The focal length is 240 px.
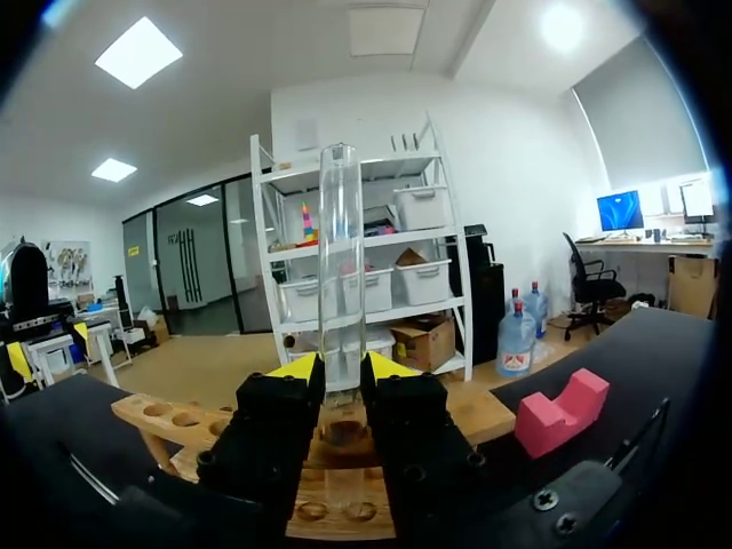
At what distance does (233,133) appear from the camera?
2434mm

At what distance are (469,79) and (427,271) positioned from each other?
2.011m

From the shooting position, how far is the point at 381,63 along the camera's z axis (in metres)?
1.531

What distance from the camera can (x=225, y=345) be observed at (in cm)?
266.6

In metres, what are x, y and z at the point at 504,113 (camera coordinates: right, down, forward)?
(1.494, -1.479, 1.630)

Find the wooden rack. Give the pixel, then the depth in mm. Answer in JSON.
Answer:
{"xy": [183, 420], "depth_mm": 96}

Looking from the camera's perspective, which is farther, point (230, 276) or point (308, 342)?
point (230, 276)

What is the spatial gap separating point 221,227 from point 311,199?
2063 millimetres

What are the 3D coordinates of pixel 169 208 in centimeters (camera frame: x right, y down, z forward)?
(-305.1, -97.8, 317.1)

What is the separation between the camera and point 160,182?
3.040 metres

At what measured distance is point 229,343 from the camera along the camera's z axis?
109.15 inches

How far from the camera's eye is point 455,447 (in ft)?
0.162

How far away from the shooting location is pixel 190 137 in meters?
2.231

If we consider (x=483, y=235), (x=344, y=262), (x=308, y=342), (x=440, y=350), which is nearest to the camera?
(x=344, y=262)

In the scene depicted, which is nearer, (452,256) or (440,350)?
(440,350)

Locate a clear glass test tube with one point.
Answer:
[339, 262]

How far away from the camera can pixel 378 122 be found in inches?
67.42

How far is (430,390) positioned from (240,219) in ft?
11.432

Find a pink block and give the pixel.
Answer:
(562, 413)

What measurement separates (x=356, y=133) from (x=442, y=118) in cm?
76.8
